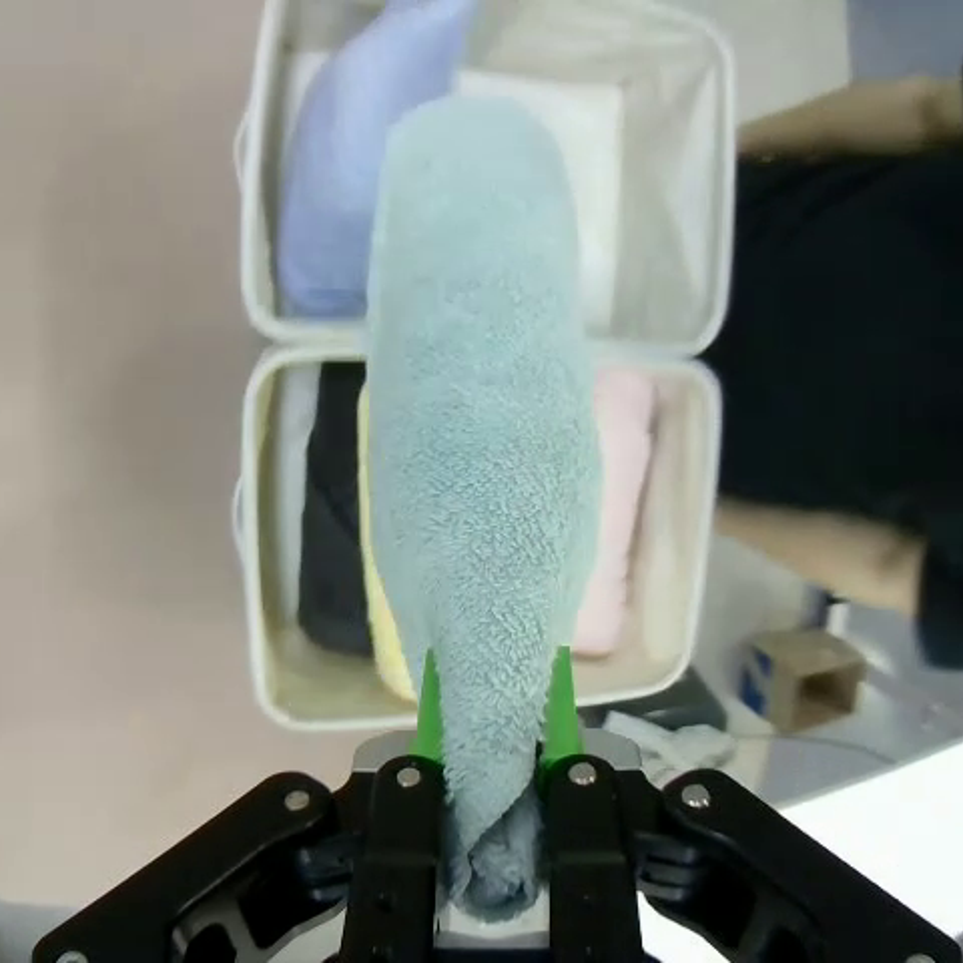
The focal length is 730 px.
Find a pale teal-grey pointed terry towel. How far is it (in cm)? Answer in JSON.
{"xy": [478, 382], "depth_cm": 15.8}
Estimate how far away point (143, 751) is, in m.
0.54
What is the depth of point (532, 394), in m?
0.16
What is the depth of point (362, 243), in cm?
42.2
